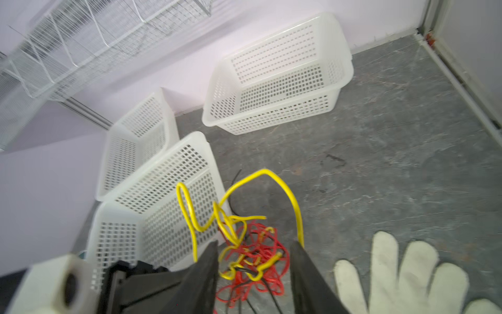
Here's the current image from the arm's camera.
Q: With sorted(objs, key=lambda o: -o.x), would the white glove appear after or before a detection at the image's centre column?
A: before
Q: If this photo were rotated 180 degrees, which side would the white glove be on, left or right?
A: left
